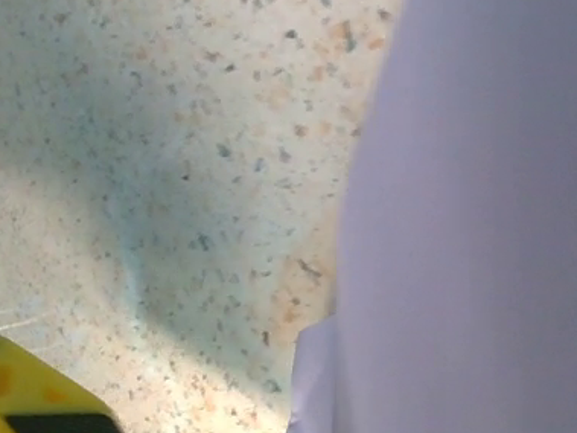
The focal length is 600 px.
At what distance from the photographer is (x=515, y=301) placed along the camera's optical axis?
65 mm

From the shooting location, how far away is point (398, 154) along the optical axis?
86 mm

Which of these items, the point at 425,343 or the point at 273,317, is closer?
the point at 425,343

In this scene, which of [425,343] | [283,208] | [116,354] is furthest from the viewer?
[116,354]

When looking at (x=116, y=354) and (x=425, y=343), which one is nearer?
(x=425, y=343)

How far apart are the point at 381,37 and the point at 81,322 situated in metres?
0.196

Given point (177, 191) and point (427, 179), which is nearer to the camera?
point (427, 179)

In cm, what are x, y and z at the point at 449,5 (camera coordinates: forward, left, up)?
(7.6, -2.0, 2.7)

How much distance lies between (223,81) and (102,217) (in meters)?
0.091

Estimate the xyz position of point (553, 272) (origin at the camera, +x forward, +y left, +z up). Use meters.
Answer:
(0.062, -0.028, -0.006)

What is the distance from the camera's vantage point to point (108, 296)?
211 millimetres

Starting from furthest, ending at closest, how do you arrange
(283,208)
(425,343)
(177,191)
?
(177,191)
(283,208)
(425,343)

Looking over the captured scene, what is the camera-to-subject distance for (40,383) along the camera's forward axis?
134 mm

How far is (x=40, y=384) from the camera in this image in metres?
0.134

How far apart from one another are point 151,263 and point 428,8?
0.119m

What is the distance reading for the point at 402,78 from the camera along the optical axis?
8.5cm

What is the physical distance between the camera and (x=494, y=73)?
7.0cm

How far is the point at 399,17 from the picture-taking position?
86mm

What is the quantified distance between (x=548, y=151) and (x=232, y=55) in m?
0.074

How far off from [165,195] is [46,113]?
0.087 metres

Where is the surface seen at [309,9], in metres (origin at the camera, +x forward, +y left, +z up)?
(0.101, -0.004, 0.034)

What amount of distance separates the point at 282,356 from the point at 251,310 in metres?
0.013

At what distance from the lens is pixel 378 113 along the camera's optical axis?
9.1cm
